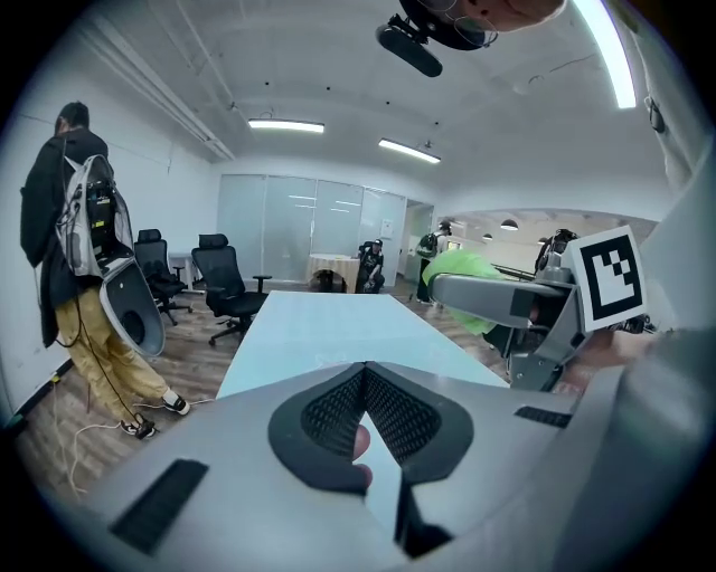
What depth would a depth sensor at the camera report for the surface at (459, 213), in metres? 3.49m.
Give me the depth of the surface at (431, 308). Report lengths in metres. 3.03m or so.
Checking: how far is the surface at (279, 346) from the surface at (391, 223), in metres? Approximately 4.00m.
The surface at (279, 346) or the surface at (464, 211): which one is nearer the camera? The surface at (279, 346), it seems.
